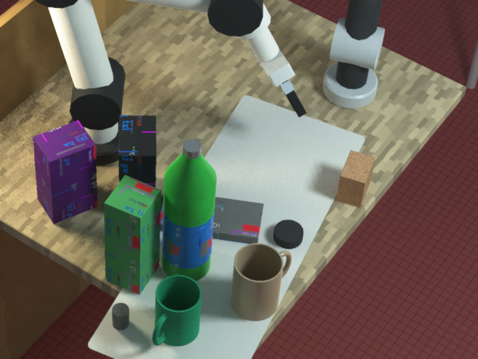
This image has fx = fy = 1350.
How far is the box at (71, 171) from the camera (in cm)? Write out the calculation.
Physical size ≈ 11.0 cm
Edges: (36, 174), (95, 170)
Apparent size = √((95 - 36)² + (174 - 170)²) = 59 px
Depth = focal length · physical size / apparent size = 1350 · 11.0 / 59 = 251.7 cm
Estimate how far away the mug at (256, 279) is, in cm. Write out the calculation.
Physical size ≈ 13.6 cm
Edges: (245, 318), (267, 244)
Apparent size = √((267 - 245)² + (318 - 244)²) = 77 px
Depth = focal length · physical size / apparent size = 1350 · 13.6 / 77 = 238.4 cm
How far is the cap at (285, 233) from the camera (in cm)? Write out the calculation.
Physical size ≈ 5.3 cm
Edges: (273, 232), (302, 235)
Apparent size = √((302 - 273)² + (235 - 232)²) = 29 px
Depth = focal length · physical size / apparent size = 1350 · 5.3 / 29 = 246.7 cm
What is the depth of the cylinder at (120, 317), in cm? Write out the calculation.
Physical size ≈ 4.8 cm
Edges: (120, 303), (120, 330)
Apparent size = 330 - 303 = 27 px
Depth = focal length · physical size / apparent size = 1350 · 4.8 / 27 = 240.0 cm
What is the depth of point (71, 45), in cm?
237.9
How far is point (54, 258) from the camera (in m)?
2.448
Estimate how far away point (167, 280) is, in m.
2.287
